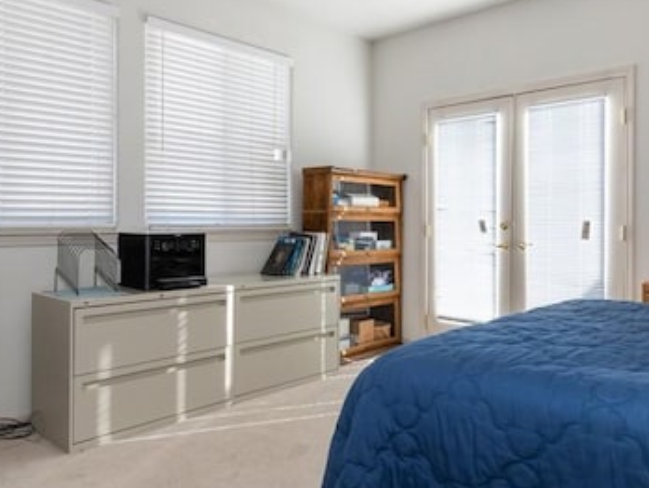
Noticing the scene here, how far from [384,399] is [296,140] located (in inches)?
123

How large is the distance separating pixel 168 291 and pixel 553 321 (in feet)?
6.58

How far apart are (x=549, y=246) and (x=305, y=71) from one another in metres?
2.21

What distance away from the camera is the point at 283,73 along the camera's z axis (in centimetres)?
410

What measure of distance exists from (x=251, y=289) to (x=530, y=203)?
1.99m

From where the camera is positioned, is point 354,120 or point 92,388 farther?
point 354,120

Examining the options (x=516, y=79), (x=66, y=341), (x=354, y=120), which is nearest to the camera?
(x=66, y=341)

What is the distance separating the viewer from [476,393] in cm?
118

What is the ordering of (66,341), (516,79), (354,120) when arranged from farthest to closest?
(354,120)
(516,79)
(66,341)

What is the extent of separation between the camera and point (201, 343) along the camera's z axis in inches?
123

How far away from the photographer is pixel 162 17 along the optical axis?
3.42 m

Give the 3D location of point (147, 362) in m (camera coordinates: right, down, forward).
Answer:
(-0.90, 0.60, 2.92)

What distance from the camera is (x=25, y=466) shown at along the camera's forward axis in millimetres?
2514

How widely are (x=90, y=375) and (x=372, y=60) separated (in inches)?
133

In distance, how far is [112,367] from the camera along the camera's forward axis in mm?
2794

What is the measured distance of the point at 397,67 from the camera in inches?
180

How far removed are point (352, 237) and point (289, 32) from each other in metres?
1.60

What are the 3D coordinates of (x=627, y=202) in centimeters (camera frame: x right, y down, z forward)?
(186, -26, 328)

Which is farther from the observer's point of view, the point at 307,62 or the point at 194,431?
the point at 307,62

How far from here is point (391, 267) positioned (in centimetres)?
459

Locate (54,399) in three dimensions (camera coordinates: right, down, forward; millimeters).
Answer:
(-1286, 743, 2768)

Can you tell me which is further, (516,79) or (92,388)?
(516,79)

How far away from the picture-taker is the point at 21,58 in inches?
115
